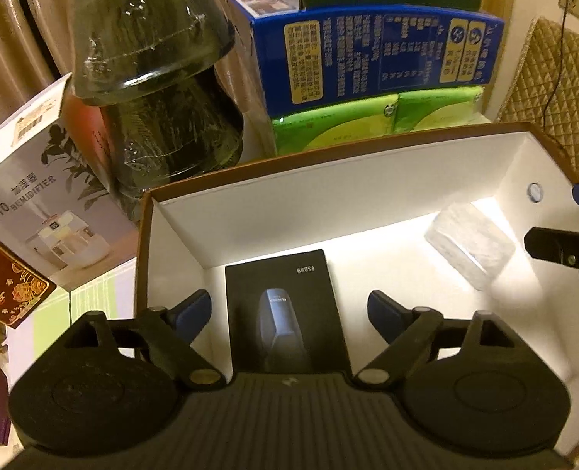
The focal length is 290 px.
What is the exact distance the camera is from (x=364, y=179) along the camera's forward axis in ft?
0.691

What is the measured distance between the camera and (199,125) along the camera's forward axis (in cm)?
20.7

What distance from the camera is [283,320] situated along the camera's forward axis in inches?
7.68

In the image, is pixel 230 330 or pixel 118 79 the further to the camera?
pixel 230 330

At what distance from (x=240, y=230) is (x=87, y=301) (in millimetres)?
208

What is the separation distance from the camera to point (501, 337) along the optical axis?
0.230 ft

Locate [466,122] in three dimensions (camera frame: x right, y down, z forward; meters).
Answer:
(0.219, -0.137, 0.288)

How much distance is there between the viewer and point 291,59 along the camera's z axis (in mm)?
195

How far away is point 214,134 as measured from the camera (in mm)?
220

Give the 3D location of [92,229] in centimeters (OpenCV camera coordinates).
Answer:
(-18.8, -0.3, 22.9)

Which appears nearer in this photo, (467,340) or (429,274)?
(467,340)

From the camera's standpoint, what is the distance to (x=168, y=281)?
0.588 feet

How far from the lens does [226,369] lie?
21.5 cm

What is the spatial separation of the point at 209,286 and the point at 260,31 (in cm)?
21.9

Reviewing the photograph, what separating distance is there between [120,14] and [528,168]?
35.9cm

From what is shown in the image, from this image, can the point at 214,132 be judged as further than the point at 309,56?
Yes

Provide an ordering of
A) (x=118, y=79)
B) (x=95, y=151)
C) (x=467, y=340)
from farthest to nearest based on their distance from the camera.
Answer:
(x=95, y=151)
(x=118, y=79)
(x=467, y=340)

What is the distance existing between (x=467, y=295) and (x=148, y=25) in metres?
0.326

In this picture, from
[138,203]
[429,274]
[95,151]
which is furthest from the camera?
[429,274]

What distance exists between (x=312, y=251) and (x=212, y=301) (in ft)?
0.336

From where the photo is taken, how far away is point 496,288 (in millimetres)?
229

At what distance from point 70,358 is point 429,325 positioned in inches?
4.27

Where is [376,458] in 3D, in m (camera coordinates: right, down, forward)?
(0.015, 0.039, 0.037)
